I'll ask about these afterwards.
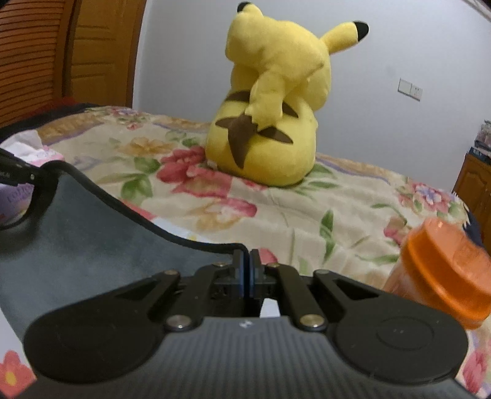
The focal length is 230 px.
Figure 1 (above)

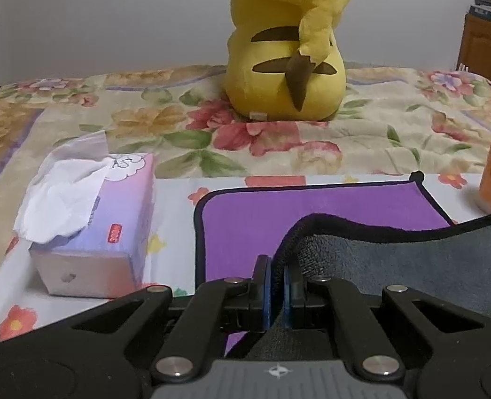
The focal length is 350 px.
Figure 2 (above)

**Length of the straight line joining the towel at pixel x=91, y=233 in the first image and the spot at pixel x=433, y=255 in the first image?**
Estimated: 25.9 cm.

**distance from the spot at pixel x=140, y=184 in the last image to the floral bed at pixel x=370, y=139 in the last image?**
I get 41.3 cm.

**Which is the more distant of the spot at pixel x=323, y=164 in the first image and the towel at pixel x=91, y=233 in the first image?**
The spot at pixel x=323, y=164 in the first image.

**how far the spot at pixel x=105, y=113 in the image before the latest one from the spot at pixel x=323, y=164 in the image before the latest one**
I get 74.9 cm.

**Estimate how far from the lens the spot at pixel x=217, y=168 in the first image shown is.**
Depth: 45.2 cm.

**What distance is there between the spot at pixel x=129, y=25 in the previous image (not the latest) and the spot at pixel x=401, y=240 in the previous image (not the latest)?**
They're about 195.1 cm apart.

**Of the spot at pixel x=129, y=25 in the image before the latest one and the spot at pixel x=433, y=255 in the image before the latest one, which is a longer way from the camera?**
The spot at pixel x=129, y=25 in the image before the latest one, by depth.

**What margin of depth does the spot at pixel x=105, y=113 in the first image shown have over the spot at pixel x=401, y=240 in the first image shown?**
That's about 29.5 cm.

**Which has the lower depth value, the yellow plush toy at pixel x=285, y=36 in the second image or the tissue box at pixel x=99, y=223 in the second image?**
The tissue box is nearer.

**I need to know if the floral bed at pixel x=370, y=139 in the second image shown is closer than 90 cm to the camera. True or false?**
true

